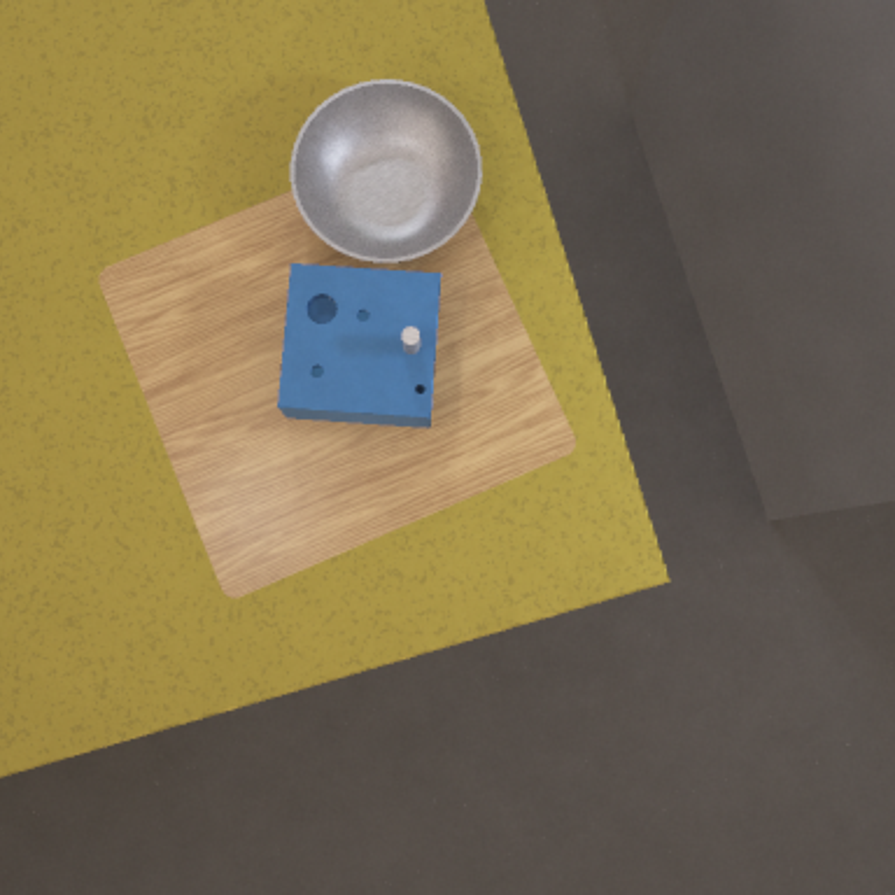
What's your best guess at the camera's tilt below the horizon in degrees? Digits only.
82

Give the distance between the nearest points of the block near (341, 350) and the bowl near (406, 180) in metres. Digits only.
0.006

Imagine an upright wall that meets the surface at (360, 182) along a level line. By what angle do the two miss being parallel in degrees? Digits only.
89

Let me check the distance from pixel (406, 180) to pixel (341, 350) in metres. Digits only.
0.157

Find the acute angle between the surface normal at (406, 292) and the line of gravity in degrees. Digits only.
0

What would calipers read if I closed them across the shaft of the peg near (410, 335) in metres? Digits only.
0.012

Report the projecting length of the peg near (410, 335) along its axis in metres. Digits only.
0.028

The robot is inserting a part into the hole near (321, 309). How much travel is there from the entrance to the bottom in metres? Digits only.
0.010

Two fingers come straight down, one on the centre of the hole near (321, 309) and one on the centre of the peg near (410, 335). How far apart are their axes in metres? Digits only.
0.069

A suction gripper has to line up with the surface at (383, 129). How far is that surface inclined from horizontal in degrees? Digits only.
40

